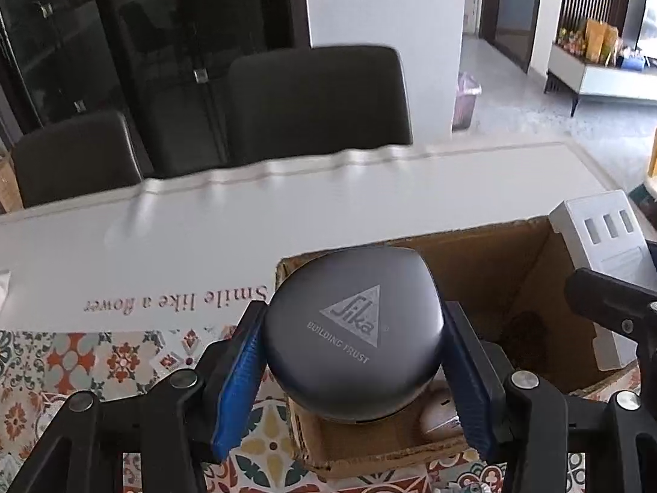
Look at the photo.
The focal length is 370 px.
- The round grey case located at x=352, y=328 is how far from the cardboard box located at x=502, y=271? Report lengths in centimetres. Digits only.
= 26.6
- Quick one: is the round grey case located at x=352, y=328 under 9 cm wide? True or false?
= true
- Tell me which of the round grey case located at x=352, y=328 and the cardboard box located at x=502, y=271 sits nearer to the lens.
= round grey case
